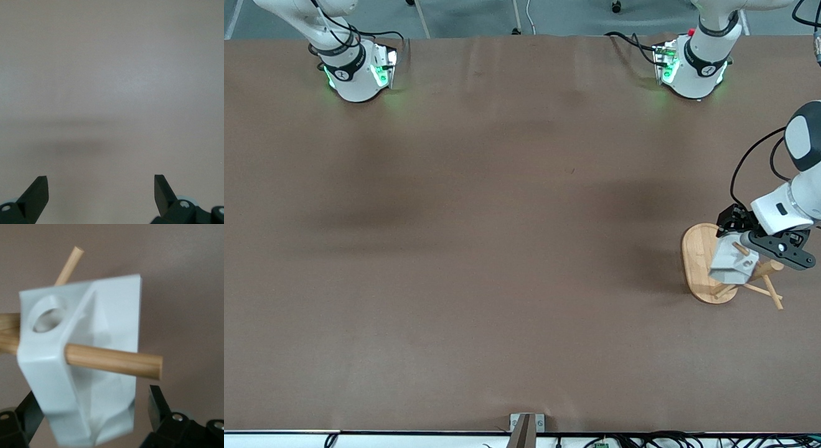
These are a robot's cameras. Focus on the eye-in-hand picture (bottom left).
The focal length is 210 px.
The distance of the cup at (56, 381) from the peg at (113, 360) is about 3 centimeters.
Measured along its longest side, the peg at (113, 360) is about 4 centimeters.
The camera sees the cup at (56, 381) at a depth of 10 centimeters.
